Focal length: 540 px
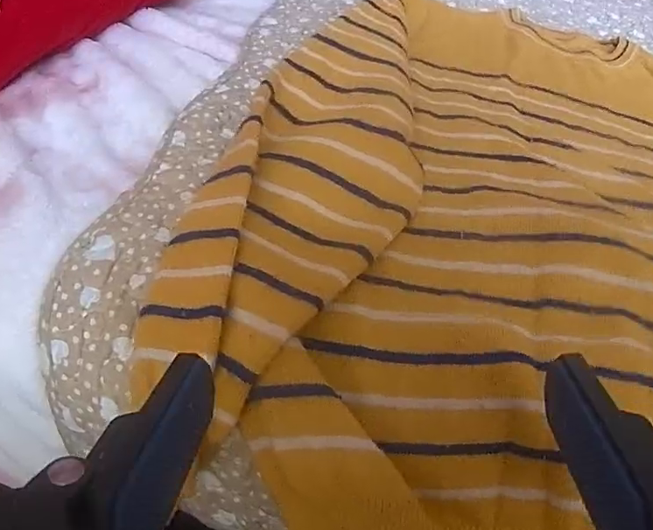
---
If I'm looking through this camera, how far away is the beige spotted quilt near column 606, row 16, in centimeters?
53.6

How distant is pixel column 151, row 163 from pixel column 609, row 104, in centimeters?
36.2

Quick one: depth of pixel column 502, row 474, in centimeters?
20.0

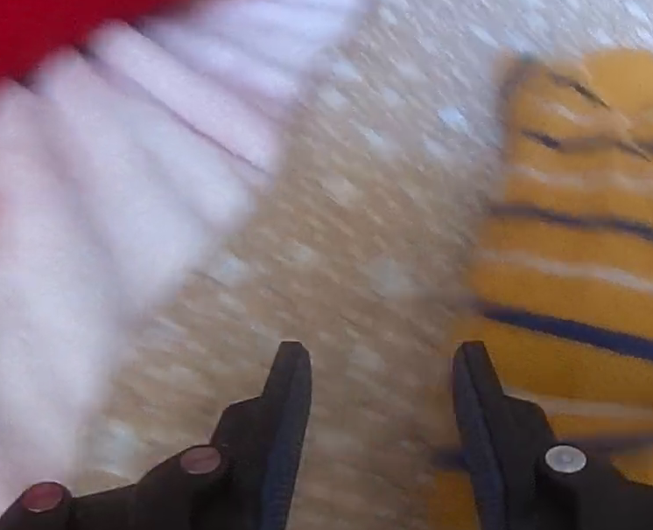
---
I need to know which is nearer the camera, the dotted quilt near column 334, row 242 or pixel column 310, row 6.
dotted quilt near column 334, row 242

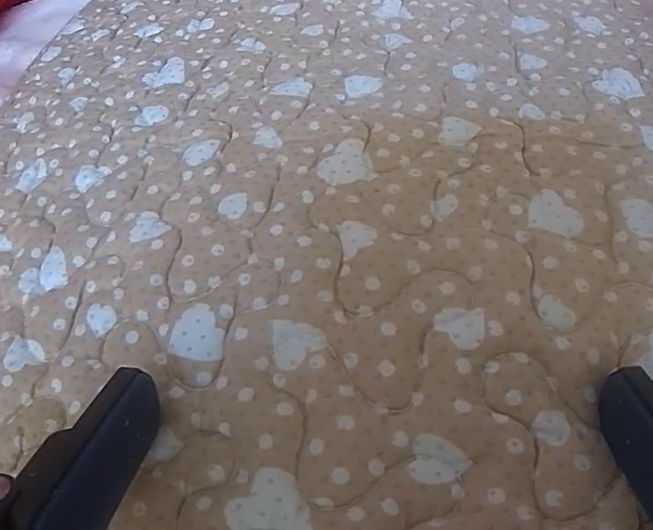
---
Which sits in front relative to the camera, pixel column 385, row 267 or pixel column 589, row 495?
pixel column 589, row 495

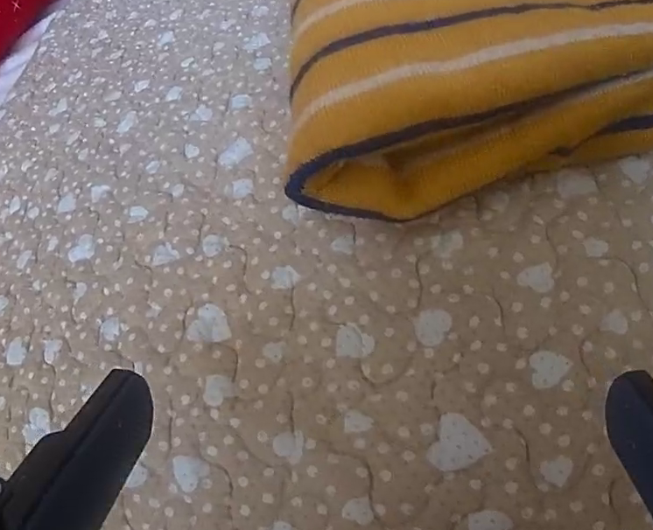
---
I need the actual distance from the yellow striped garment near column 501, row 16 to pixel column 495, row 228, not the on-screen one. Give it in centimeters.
7.5

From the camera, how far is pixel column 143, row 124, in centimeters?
30.3

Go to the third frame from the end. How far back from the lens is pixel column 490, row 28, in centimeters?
28.3

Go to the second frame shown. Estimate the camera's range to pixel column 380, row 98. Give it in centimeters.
23.0

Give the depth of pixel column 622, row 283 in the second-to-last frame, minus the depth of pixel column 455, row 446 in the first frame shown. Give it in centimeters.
-9.4

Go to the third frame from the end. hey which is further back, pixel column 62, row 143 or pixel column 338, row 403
pixel column 62, row 143

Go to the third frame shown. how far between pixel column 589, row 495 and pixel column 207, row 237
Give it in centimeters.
11.2

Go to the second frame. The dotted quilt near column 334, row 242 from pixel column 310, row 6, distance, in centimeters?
19.0

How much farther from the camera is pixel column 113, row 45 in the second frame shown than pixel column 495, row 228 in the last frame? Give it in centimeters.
6.6

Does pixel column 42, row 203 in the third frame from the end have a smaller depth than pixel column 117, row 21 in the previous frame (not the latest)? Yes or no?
Yes.

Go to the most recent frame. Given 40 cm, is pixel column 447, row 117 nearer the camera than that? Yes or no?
Yes.

